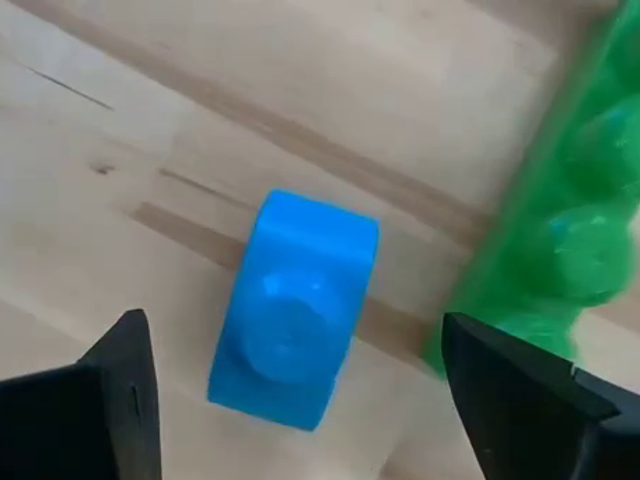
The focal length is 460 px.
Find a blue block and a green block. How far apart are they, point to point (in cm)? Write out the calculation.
Blue block: at (300, 287), depth ≈ 10.5 cm
Green block: at (611, 153), depth ≈ 11.5 cm
Offset across the image ≈ 8.5 cm
Depth offset = 11.5 − 10.5 = 1.0 cm
Total distance = √(offset across the image² + depth offset²) = √(8.5² + 1.0²) = 8.6 cm
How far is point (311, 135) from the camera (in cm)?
14.8
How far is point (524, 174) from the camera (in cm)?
14.4
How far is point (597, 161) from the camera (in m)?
0.118
